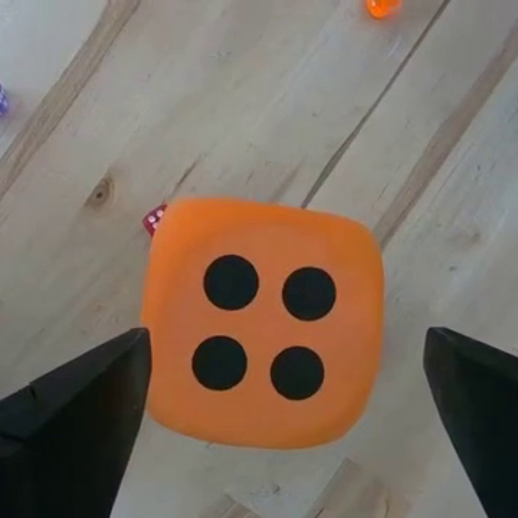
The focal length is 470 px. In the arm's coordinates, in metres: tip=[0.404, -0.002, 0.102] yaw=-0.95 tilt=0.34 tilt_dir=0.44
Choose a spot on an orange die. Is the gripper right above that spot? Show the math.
Orange die: pixel (264, 324)
Going straight down, the gripper lands at: (274, 322)
Error right in the picture ≈ -0.004 m
Error up in the picture ≈ 0.000 m
Picture right, in the arm's axes = (cos(yaw), sin(yaw)) = (cos(-0.95), sin(-0.95)) = (0.582, -0.813)
Picture up, in the arm's axes = (-sin(yaw), cos(yaw)) = (0.813, 0.582)
Move = error right * picture right + error up * picture up = -0.004 * (0.582, -0.813) + 0.000 * (0.813, 0.582) = (-0.002, 0.003) m
Target = tip + move = (0.404, -0.002) + (-0.002, 0.003) = (0.402, 0.001) m
Distance to move = sqrt((-0.002)^2 + 0.003^2) = 0.004 m
Lined up (within 0.02 m)? 0.004 < 0.02, so yes
